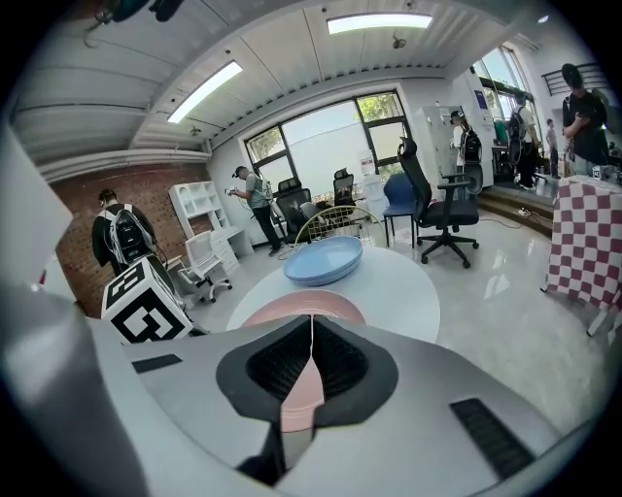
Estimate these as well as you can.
far object the surface at <398, 141> vs the pink plate near <291, 311> - the surface at <398, 141>
the surface at <284, 167> camera distance - 3.0 m
depth of the surface at <349, 161> - 2.7 m
farther one between the surface at <328, 147> and the surface at <436, 161> - the surface at <328, 147>
the surface at <213, 319> z-depth - 1.3 m
real distance the surface at <436, 161> to the pink plate near <291, 311> - 3.0 m
